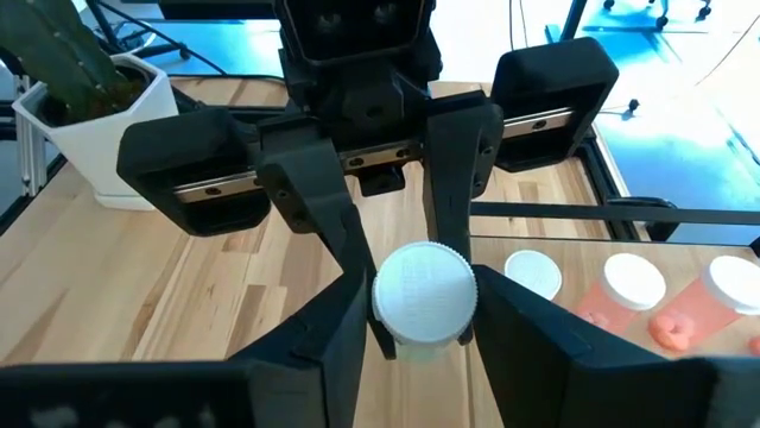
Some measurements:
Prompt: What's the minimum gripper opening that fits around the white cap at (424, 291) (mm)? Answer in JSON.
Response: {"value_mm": 26}

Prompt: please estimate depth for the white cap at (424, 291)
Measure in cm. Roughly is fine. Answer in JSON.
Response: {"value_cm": 10}

